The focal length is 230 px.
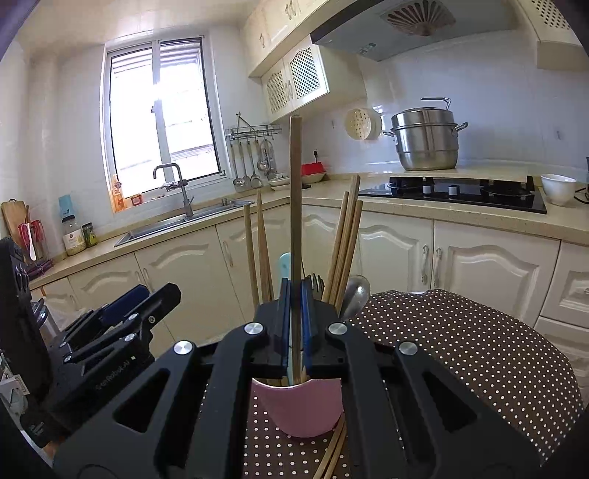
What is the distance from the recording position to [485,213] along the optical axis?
1.405 ft

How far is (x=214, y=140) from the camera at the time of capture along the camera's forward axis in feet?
5.096

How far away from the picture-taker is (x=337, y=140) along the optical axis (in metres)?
1.545

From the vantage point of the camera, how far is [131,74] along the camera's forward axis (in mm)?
1115

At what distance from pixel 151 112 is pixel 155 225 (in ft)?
2.829

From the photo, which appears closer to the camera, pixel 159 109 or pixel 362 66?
pixel 362 66

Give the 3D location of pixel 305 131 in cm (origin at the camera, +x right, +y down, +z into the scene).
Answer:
(8.4, -80.5, 176.5)

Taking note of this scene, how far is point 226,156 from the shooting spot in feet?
5.134

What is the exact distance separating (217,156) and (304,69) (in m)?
0.892

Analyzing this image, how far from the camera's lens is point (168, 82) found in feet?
4.237

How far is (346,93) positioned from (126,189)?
159.1 centimetres

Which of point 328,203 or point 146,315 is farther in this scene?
point 328,203

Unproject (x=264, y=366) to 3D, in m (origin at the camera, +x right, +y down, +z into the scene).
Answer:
(-0.010, 0.045, 0.065)

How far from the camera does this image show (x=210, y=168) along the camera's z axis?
161.1 centimetres

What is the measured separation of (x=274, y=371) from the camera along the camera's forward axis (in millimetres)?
66

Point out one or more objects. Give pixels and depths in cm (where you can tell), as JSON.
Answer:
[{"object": "metal spoon", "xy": [355, 295], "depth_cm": 18.6}, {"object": "black hob", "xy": [460, 190], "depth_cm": 61.1}, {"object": "metal fork", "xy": [316, 282]}, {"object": "single long wooden chopstick", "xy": [295, 192]}, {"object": "pink cup", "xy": [302, 409], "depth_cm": 14.5}, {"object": "steel steamer pot", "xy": [425, 142], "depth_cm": 70.7}]

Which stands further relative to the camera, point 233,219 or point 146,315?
point 233,219

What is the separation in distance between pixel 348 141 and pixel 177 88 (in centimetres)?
137.2
